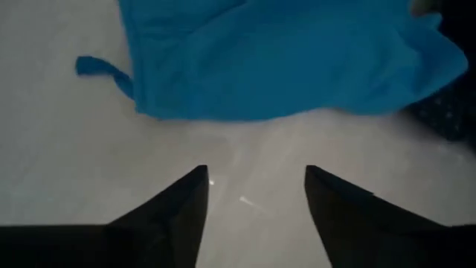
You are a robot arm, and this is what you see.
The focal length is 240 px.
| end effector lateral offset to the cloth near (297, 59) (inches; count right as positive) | +1.6 |
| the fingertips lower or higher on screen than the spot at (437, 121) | lower |
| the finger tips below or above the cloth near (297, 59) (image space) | below |
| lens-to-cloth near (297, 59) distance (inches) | 8.3 |
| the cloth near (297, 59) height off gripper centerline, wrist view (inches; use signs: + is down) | -1.8 |
